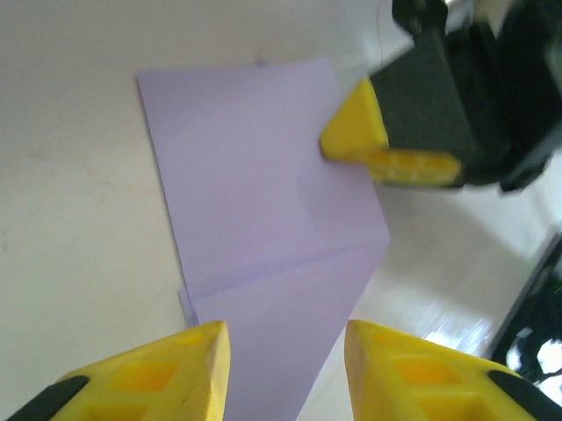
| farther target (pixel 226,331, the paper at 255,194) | the paper at 255,194 |
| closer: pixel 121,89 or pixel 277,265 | pixel 121,89 |
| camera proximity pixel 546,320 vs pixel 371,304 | pixel 371,304 |
